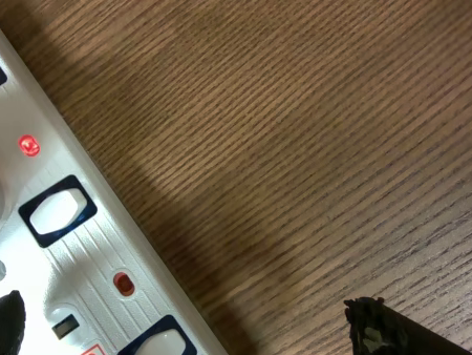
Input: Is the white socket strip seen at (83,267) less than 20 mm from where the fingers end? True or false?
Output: False.
